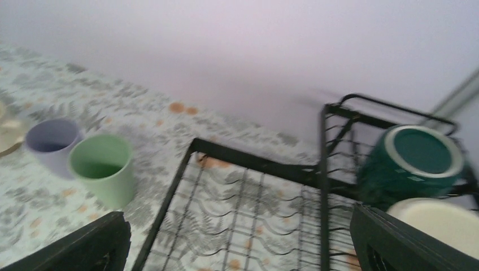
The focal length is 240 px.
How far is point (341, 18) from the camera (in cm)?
41.5
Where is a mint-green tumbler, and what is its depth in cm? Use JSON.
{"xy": [100, 158], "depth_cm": 41.4}
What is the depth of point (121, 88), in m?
0.64
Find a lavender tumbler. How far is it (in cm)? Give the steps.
Pixel: (53, 135)
Opposite edges: (46, 167), (58, 119)
Size in the image = sqrt((58 - 46)^2 + (167 - 119)^2) = 49 px
Physical size ≈ 8.6 cm
Distance from the camera = focal length * physical size / size in the image = 240 * 8.6 / 49 = 42.1 cm
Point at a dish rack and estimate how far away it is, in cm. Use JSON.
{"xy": [265, 210], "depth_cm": 49.7}
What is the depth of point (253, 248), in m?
0.45
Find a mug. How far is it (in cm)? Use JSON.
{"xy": [12, 125], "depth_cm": 44.2}
